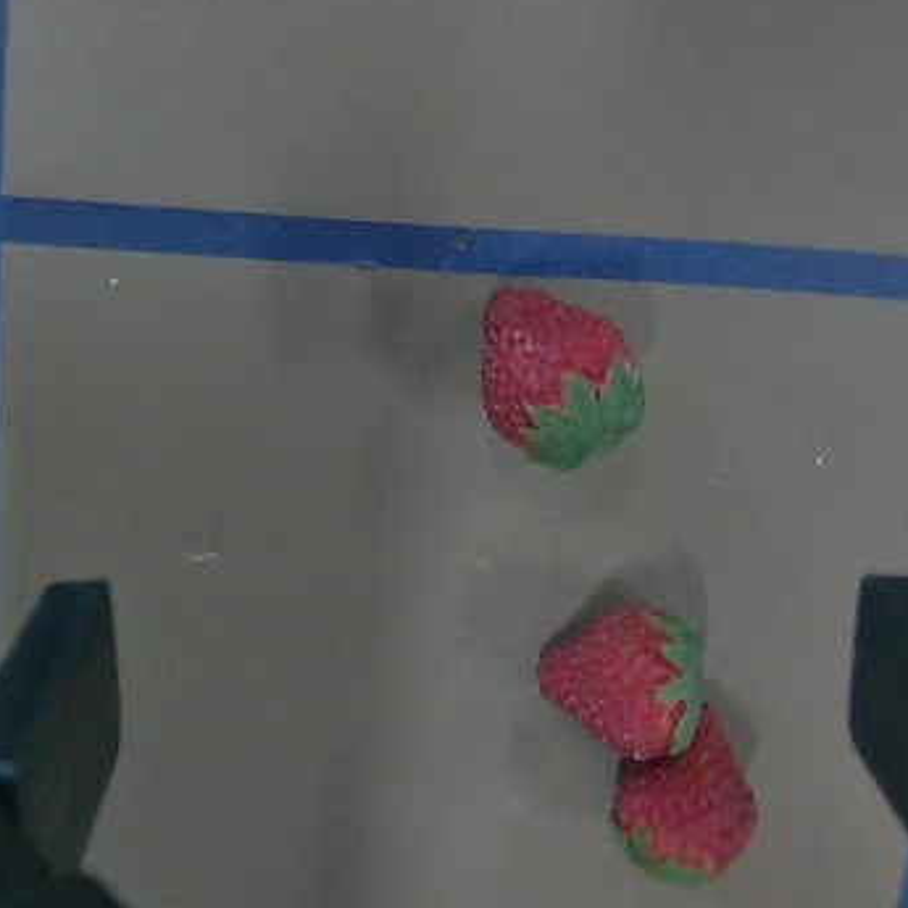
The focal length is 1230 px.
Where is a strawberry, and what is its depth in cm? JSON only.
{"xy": [561, 385], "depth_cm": 24.2}
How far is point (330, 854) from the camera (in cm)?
29.3
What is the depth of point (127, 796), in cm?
28.3
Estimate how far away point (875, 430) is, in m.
0.280
